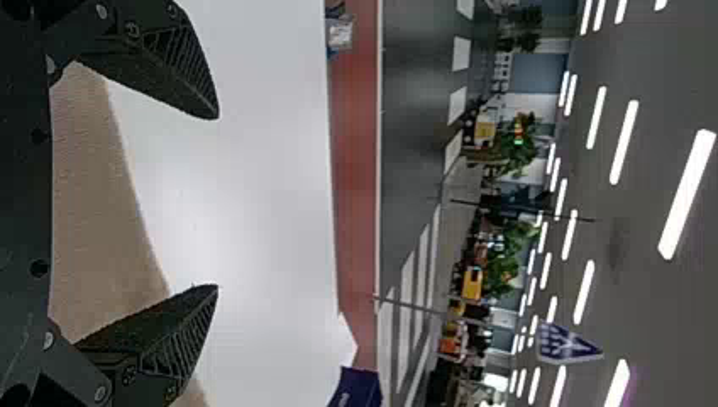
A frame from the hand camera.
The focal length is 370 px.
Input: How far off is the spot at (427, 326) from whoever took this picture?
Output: It's roughly 24.1 ft from the lens.
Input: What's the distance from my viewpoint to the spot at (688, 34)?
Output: Looks like 13.2 ft.
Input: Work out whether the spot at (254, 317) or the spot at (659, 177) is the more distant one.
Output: the spot at (659, 177)
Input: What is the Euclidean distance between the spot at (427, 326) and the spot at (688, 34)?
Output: roughly 19.4 ft
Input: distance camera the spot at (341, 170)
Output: It's roughly 9.9 ft from the lens.
